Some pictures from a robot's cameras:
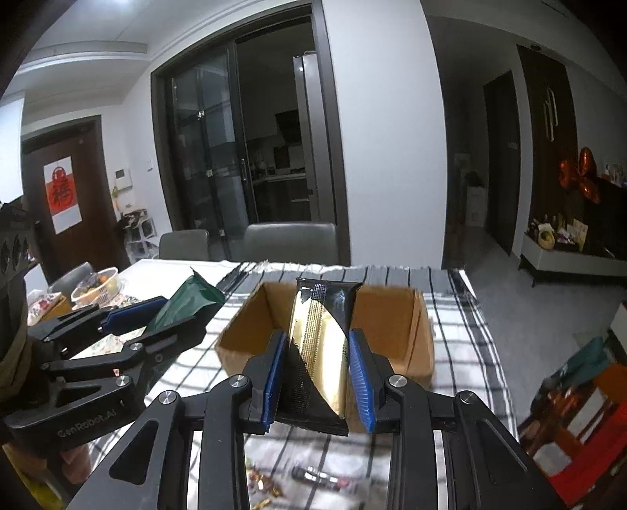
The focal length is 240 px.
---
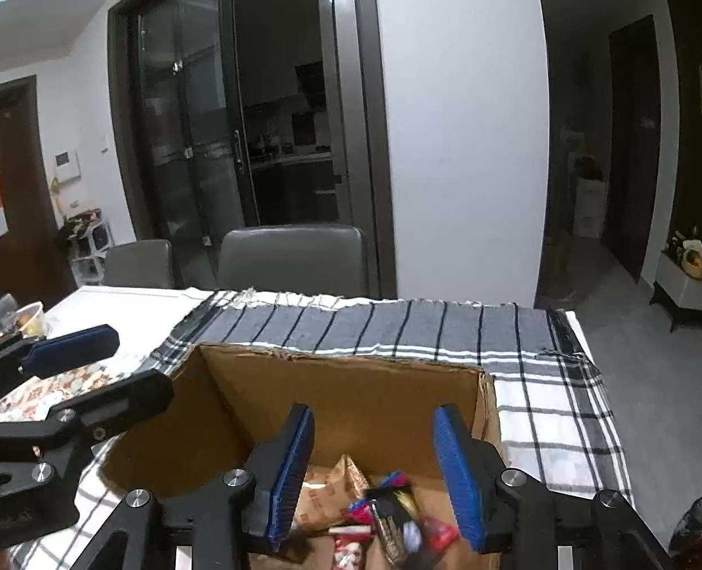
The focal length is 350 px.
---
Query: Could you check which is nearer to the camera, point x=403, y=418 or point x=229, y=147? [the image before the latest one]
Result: point x=403, y=418
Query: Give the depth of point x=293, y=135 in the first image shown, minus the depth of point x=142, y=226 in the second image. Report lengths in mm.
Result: 1465
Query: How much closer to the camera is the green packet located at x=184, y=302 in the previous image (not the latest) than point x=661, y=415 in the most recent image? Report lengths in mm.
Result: 801
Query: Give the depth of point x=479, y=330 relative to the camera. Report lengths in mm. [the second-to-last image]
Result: 402
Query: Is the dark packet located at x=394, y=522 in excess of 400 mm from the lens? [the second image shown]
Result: Nope.
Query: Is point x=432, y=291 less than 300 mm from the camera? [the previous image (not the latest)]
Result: Nope.
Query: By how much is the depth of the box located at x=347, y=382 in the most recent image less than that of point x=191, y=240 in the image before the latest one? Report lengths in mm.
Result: 689
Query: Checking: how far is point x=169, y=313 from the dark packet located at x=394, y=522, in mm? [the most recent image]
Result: 639
